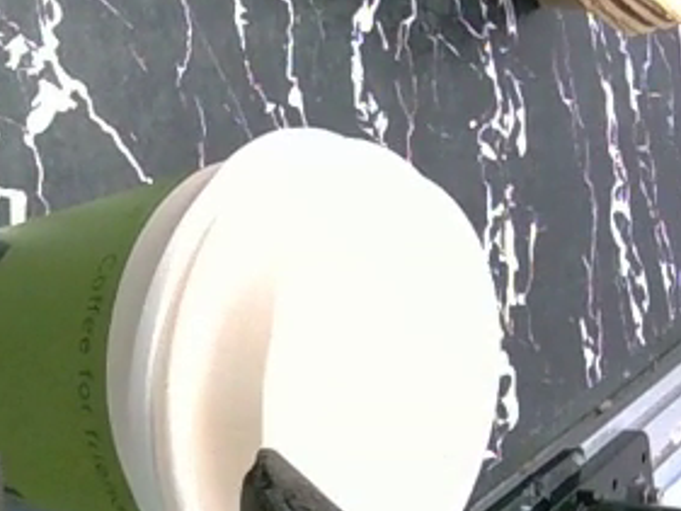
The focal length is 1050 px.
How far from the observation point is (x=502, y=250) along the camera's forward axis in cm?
49.8

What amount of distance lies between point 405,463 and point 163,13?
0.181 meters

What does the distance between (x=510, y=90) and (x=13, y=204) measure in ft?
0.957

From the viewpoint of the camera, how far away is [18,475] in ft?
0.674

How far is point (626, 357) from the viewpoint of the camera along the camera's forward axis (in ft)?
1.996

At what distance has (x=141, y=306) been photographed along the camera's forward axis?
167 millimetres

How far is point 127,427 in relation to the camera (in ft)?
0.551

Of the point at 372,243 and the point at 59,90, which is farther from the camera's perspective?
the point at 59,90

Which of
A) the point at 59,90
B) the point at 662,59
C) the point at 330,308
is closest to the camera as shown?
the point at 330,308

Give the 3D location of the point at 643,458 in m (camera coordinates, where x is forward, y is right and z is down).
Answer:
(0.609, 0.162, 0.113)

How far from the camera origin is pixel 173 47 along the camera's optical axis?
328mm

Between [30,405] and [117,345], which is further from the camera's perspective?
[30,405]

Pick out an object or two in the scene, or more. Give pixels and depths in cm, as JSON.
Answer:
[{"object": "green cup", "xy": [59, 371], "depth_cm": 18.4}]

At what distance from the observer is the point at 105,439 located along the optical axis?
174 mm

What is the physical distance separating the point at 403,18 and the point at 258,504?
33.8 cm

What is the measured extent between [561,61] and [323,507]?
468 mm

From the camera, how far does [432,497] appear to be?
0.207 meters

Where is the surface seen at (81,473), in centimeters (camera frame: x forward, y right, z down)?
(18.5, -4.7, 4.0)
